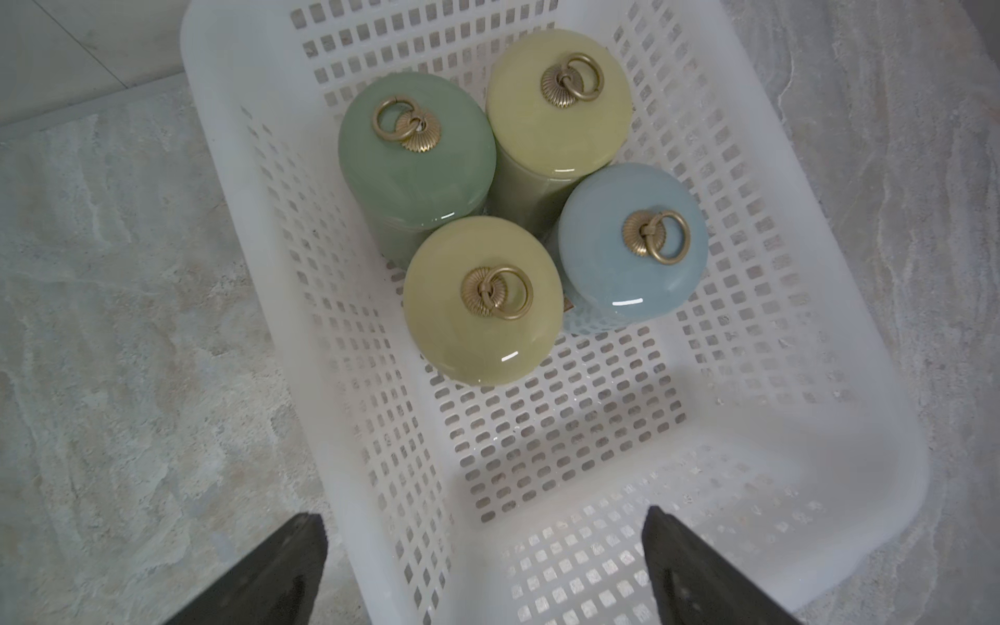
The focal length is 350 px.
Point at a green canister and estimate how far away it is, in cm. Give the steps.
Pixel: (416, 157)
Endpoints: (356, 200), (480, 108)
Size in pixels = sqrt((480 - 356)^2 + (200 - 108)^2) = 154 px
Real size ≈ 7.5 cm
Depth = focal length * real size / size in pixels = 350 * 7.5 / 154 = 17.0 cm
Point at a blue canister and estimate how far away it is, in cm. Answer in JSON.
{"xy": [632, 242], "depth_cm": 17.2}
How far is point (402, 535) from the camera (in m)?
0.16
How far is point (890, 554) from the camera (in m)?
0.27
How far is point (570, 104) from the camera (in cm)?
17.8
